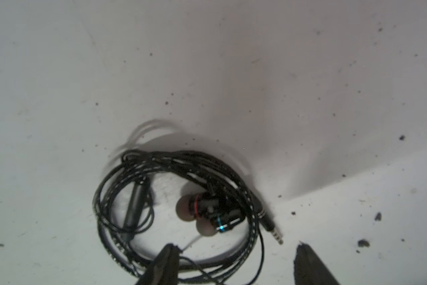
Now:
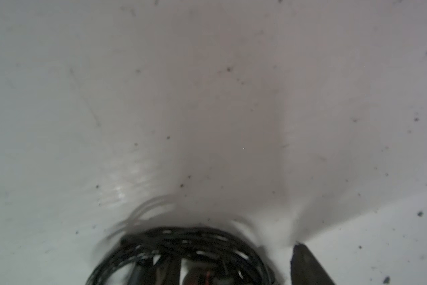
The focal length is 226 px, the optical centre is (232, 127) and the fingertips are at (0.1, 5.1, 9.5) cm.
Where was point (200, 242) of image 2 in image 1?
[191, 163]
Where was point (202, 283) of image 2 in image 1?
[192, 203]
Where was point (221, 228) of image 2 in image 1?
[210, 153]
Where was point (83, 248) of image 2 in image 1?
[90, 171]
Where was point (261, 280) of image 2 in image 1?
[248, 207]
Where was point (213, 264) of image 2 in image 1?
[202, 189]
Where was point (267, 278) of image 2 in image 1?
[253, 206]
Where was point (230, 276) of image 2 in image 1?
[216, 198]
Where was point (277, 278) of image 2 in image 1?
[264, 209]
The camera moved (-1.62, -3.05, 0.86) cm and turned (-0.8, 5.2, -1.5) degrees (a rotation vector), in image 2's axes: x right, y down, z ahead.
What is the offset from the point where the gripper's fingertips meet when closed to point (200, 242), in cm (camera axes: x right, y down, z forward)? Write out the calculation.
Same point in image 1: (191, 163)
Lens distortion: small
Without the rotation = (191, 163) rotated by (0.8, -5.2, 1.5) degrees = (169, 159)
Shift in y = 159 − 242 = -83 px
Pixels from centre = 159 − 127 = 32 px
Depth = (focal length × move down − pixels from centre × move ahead) / shift = (226 × (-3.05) − 32 × 0.86) / (-83) = (-689.3 − 27.52) / (-83) = -716.82 / (-83) = 8.6 cm
Right of the camera ≈ -1.2 cm
Down from the camera ≈ 4.1 cm
From the fingertips = (right, down, depth) − fingertips = (-1.2, 4.1, 8.6) − (0.1, 5.1, 9.5) = (-1.3, -1.0, -0.9) cm
If I closed now, would that point be between the fingertips? maybe
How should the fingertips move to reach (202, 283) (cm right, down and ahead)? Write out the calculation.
Same point in image 1: (192, 203)
Lens distortion: small
Without the rotation = (192, 203) rotated by (0.8, -5.2, 1.5) degrees = (169, 200)
Shift in y = 200 − 283 = -83 px
Pixels from centre = 200 − 127 = 73 px
Depth = (focal length × move down − pixels from centre × move ahead) / shift = (226 × (-3.05) − 73 × 0.86) / (-83) = (-689.3 − 62.78) / (-83) = -752.08 / (-83) = 9.1 cm
Right of the camera ≈ -1.2 cm
Down from the camera ≈ 5.8 cm
From the fingertips = (right, down, depth) − fingertips = (-1.2, 5.8, 9.1) − (0.1, 5.1, 9.5) = (-1.3, 0.7, -0.4) cm
If I closed now, would that point be between the fingertips? yes
